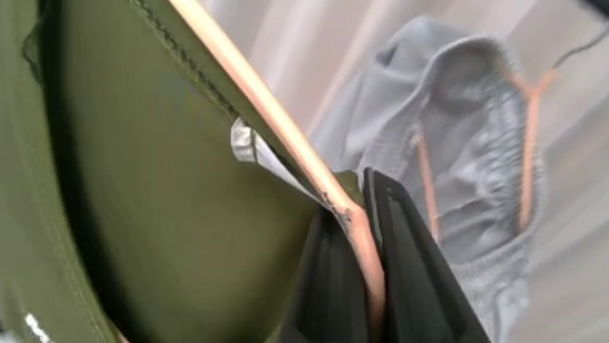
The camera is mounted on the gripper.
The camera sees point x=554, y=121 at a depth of 0.927 metres.
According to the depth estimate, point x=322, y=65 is 1.273 metres from the camera.
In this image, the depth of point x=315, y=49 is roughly 1.265 metres.
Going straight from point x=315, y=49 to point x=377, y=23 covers 0.206 metres.
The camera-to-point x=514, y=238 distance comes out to 0.347 metres.
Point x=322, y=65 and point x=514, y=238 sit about 0.985 metres from each other.
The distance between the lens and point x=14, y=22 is 0.189 metres.
